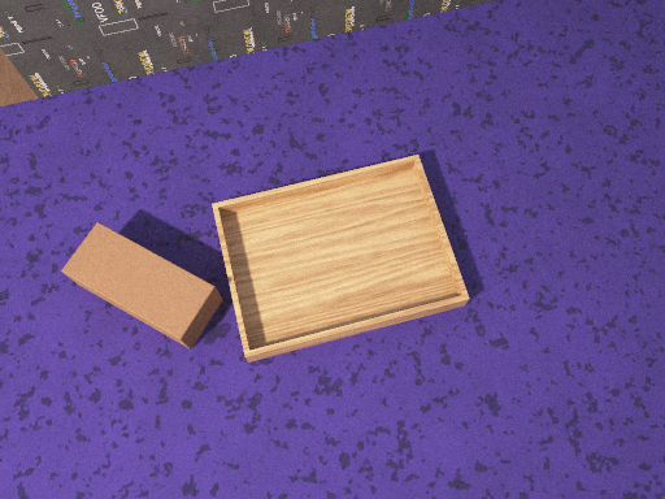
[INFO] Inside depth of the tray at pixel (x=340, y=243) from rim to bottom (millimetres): 19
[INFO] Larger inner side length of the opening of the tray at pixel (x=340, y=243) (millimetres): 205
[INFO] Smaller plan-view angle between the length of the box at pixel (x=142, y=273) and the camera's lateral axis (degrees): 29
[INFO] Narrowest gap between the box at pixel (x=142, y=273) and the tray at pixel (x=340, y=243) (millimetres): 11
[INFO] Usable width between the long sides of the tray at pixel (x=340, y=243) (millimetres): 148
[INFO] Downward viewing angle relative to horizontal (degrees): 69
